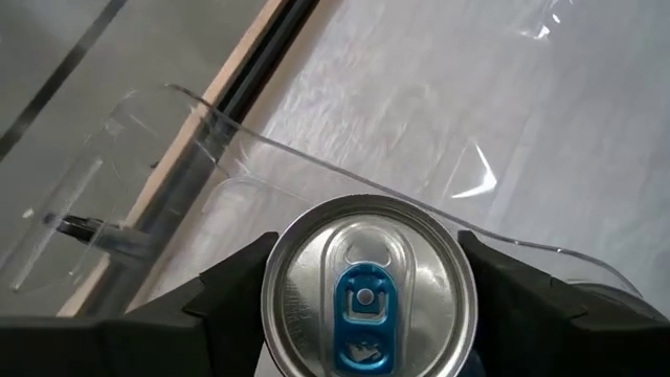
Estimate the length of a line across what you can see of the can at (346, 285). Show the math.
Actual span ≈ 5.1 cm
Edges: (263, 285), (474, 285)
Span in the image = 474 - 263 = 211 px
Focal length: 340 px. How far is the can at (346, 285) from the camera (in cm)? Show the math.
Depth = focal length * actual span / span in the image = 340 * 5.1 / 211 = 8.2 cm
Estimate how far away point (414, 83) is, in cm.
27.9
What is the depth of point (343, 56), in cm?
29.2
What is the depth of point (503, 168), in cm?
25.4
